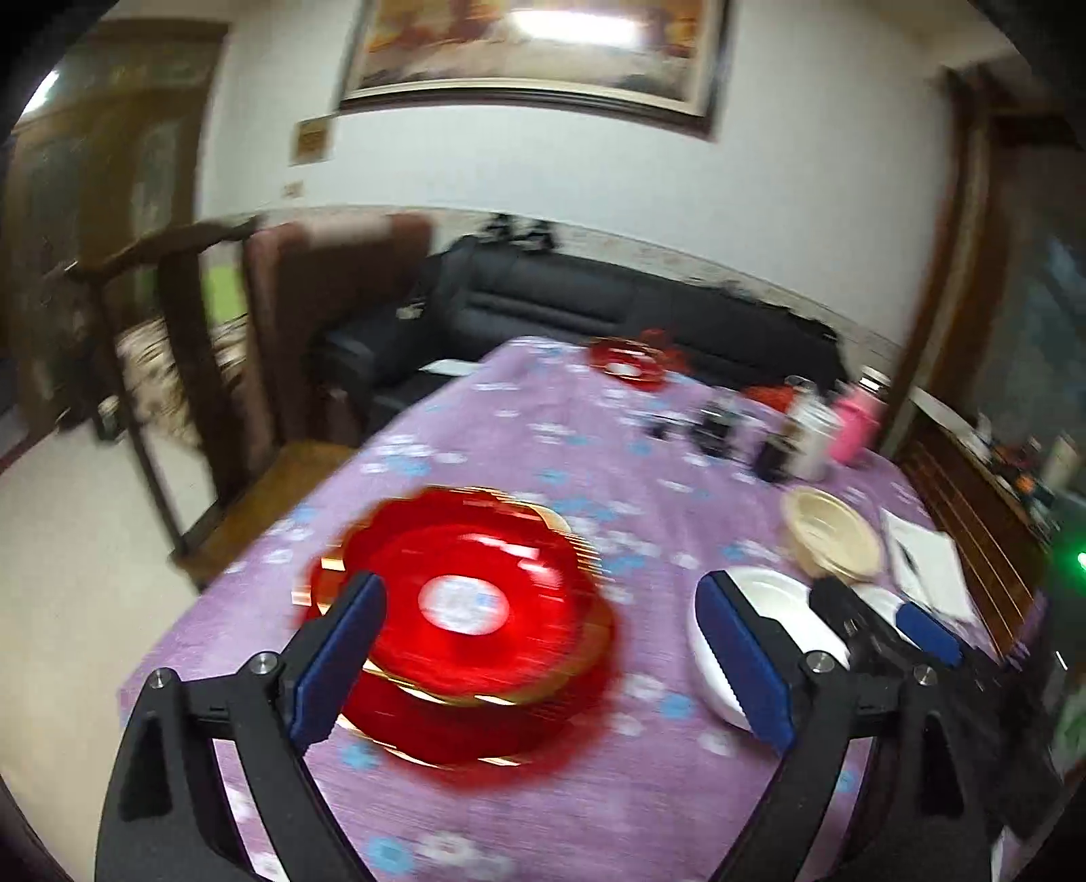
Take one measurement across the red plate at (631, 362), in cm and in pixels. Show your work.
Actual size ≈ 15.4 cm
Edges: (589, 346), (665, 374)
Apparent size = √((665 − 589)² + (374 − 346)²) = 81 px
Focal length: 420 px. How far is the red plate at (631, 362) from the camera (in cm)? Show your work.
Depth = focal length × actual size ÷ apparent size = 420 × 15.4 ÷ 81 = 79.9 cm
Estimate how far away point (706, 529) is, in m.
0.423
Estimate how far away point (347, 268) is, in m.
1.259
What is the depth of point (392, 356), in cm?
132.4
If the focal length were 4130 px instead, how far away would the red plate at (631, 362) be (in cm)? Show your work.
Depth = focal length × actual size ÷ apparent size = 4130 × 15.4 ÷ 81 = 785.2 cm
